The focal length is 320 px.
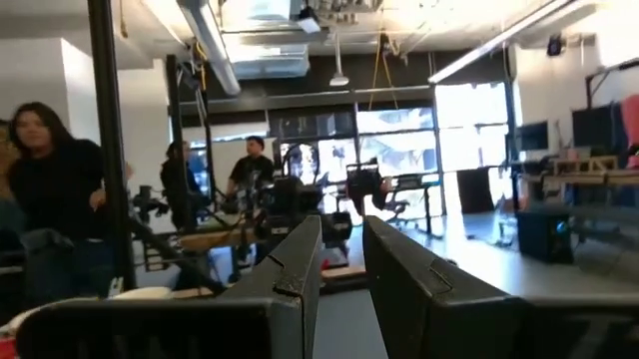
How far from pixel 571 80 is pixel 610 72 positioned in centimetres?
48.8

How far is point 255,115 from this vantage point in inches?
170.28

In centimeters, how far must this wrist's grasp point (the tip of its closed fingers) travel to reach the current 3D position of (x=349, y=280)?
73.2

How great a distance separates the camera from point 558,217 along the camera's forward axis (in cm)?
275.8

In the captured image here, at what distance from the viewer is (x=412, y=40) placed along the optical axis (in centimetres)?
412.8

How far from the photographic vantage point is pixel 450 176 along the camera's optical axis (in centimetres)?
444.8

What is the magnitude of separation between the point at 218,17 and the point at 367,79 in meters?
2.180

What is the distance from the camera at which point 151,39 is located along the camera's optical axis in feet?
10.958

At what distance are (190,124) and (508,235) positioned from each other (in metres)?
3.420

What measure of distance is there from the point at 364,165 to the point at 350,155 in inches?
18.55

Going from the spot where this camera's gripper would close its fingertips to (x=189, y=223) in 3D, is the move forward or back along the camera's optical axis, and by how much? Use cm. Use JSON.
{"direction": "forward", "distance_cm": 160.5}

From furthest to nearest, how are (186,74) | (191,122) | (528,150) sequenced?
(528,150)
(191,122)
(186,74)

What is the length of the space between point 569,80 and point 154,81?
16.642 feet

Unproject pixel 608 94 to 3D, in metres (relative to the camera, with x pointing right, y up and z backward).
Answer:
(3.307, 0.982, -3.660)

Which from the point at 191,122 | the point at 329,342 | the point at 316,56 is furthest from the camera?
the point at 316,56

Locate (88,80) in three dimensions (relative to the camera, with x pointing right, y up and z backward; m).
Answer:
(-1.969, 0.857, -2.747)

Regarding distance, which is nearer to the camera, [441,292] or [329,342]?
[441,292]

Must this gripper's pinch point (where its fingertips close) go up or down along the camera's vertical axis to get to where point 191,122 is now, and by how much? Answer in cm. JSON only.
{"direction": "up", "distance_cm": 58.6}

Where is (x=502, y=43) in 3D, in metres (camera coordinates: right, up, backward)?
(2.360, 1.757, -4.118)

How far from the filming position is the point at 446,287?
6.3cm

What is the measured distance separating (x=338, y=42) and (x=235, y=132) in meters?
1.757

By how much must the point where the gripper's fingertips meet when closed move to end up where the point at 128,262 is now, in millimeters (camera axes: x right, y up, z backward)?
(-401, -151, -552)

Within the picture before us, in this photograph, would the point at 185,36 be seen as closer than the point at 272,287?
No

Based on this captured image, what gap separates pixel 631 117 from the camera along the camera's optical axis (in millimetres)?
2779

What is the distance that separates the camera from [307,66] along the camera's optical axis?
4231mm

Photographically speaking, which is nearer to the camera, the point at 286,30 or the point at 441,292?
the point at 441,292

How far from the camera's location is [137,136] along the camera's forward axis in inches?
135.80
